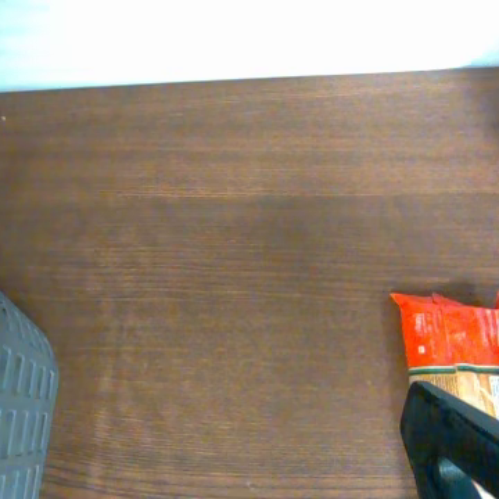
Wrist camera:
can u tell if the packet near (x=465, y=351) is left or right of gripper right
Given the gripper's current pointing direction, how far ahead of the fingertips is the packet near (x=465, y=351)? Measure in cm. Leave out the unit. 20.6
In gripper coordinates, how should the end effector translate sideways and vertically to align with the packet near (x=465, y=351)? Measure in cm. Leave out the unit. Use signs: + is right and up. (21.7, -14.9)
